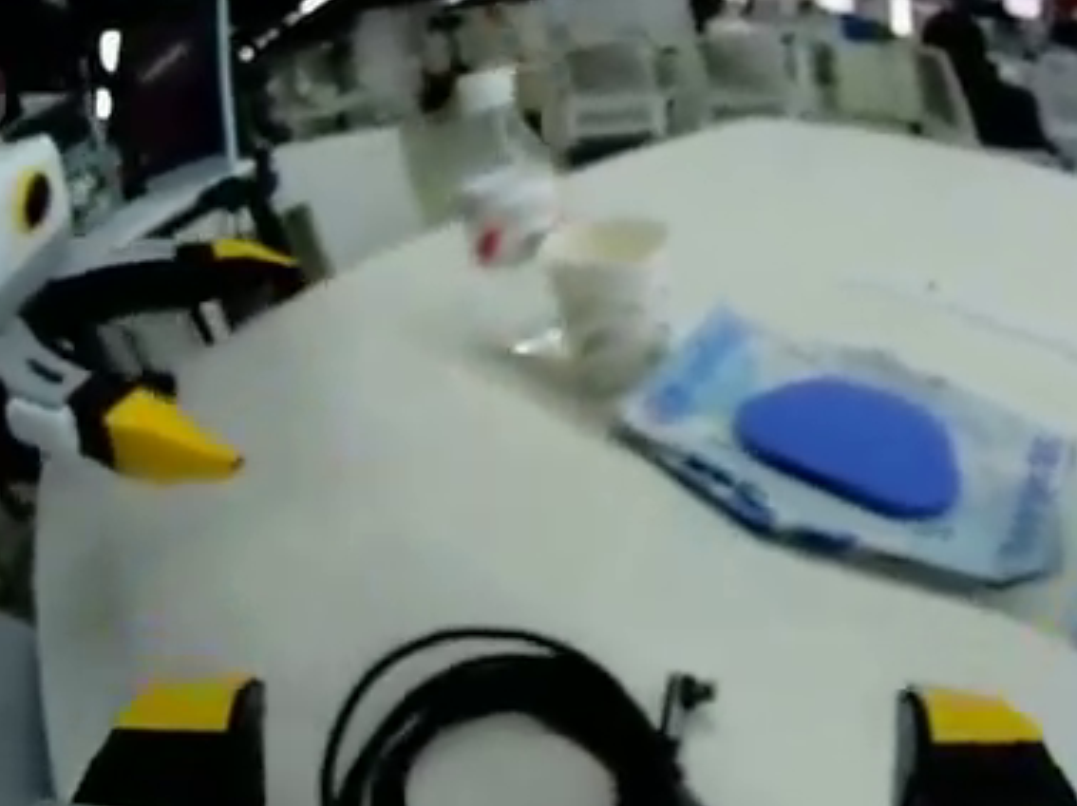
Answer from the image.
How far is the cup at 602,266 from where the picture was taken?
[a] 146 mm
[b] 76 mm
[c] 280 mm
[d] 537 mm
=> [c] 280 mm
28 mm of clearance, enough for the cup at 602,266?
[a] Yes
[b] No
=> [b] No
